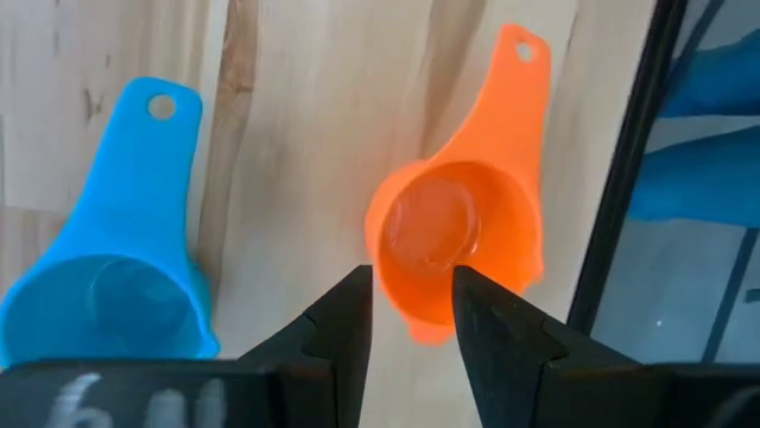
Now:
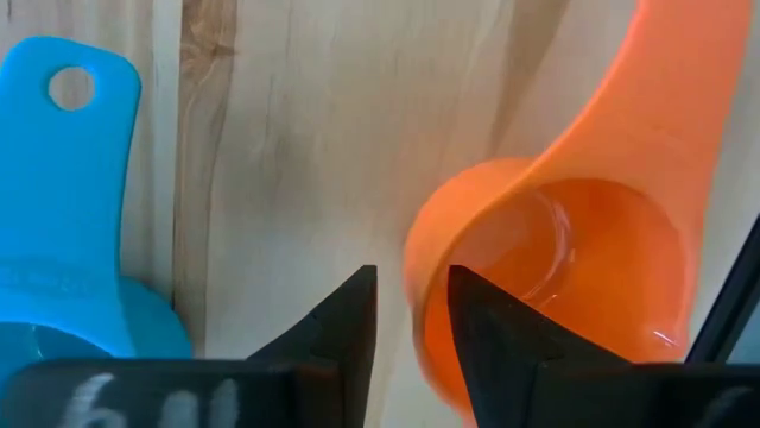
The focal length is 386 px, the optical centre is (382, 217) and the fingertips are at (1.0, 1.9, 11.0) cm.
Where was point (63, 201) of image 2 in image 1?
[151, 177]
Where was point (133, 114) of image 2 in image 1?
[198, 124]
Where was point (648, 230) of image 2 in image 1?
[513, 199]
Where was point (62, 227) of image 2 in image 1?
[149, 194]
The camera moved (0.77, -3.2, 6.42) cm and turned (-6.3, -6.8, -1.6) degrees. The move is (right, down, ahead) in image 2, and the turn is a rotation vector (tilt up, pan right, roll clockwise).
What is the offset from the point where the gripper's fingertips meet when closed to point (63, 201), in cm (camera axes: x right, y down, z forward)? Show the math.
In image 1: (151, 177)
Lens distortion: small
Without the rotation = (151, 177) rotated by (6.3, 6.8, 1.6) degrees = (208, 132)
Disparity in x = 208 - 63 = 145 px
Pixels from centre = 208 - 382 = -174 px
Depth = (focal length × move right - pixels from centre × move ahead) / disparity = (386 × 0.77 - (-174) × 6.42) / 145 = (297.22 - (-1117.08)) / 145 = 1414.3 / 145 = 9.8 cm
Right of the camera = (x - centre x) × depth / focal length = (63 - 382) × 9.8 / 386 = -8.1 cm
Down from the camera = (y - centre y) × depth / focal length = (201 - 217) × 9.8 / 386 = -0.4 cm
From the fingertips = (right, down, depth) - fingertips = (-8.1, -0.4, 9.8) - (1.0, 1.9, 11.0) = (-9.1, -2.3, -1.2) cm
If I closed now, would that point be between the fingertips? no
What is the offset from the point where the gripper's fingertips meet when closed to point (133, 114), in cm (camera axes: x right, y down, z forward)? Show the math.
In image 1: (198, 124)
Lens distortion: small
Without the rotation = (198, 124) rotated by (6.3, 6.8, 1.6) degrees = (250, 79)
Disparity in x = 250 - 133 = 117 px
Pixels from centre = 250 - 382 = -132 px
Depth = (focal length × move right - pixels from centre × move ahead) / disparity = (386 × 0.77 - (-132) × 6.42) / 117 = (297.22 - (-847.44)) / 117 = 1144.66 / 117 = 9.8 cm
Right of the camera = (x - centre x) × depth / focal length = (133 - 382) × 9.8 / 386 = -6.3 cm
Down from the camera = (y - centre y) × depth / focal length = (114 - 217) × 9.8 / 386 = -2.6 cm
From the fingertips = (right, down, depth) - fingertips = (-6.3, -2.6, 9.8) - (1.0, 1.9, 11.0) = (-7.3, -4.5, -1.2) cm
If I closed now, would that point be between the fingertips? no
